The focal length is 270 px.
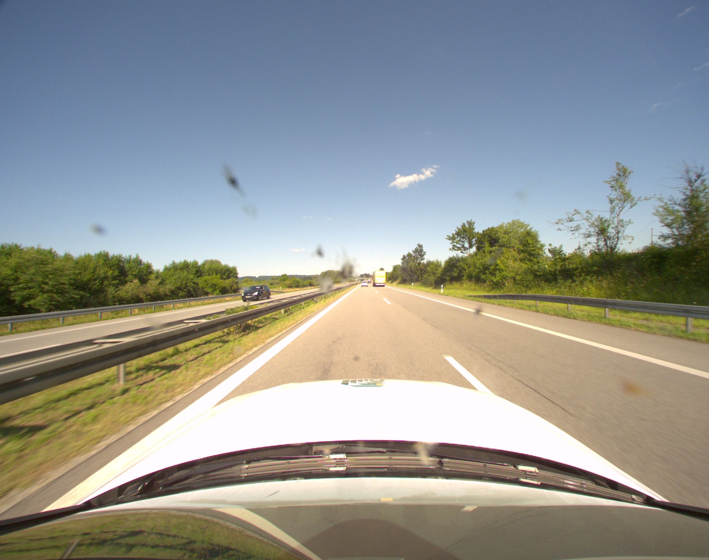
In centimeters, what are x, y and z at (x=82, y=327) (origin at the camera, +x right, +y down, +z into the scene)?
(-1323, 232, 1269)

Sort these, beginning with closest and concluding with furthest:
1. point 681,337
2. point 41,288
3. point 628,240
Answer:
point 681,337
point 628,240
point 41,288

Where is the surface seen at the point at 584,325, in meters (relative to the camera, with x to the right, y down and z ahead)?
(7.26, 1.50, 8.56)

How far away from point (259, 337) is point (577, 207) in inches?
718

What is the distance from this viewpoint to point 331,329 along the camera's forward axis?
850 cm

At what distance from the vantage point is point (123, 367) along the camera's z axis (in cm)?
406

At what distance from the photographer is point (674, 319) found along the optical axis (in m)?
8.47

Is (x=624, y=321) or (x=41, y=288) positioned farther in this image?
(x=41, y=288)

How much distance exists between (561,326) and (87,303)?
1428 inches

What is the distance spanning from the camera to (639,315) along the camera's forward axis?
942cm

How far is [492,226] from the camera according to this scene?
62.0 meters

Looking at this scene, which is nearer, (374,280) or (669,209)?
(669,209)

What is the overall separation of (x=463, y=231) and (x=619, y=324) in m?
27.4

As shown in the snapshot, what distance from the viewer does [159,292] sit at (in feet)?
109

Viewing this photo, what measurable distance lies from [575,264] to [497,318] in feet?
29.9

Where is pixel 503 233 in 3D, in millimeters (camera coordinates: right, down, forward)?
(30379, -9436, 55894)

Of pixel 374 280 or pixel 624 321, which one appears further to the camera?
pixel 374 280

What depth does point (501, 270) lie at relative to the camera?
24.6 m

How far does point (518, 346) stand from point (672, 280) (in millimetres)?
11135

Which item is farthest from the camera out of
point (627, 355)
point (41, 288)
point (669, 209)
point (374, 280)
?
point (374, 280)

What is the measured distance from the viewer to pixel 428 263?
5420cm

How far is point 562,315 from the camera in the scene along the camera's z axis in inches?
415

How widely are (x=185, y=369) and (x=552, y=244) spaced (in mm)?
21169
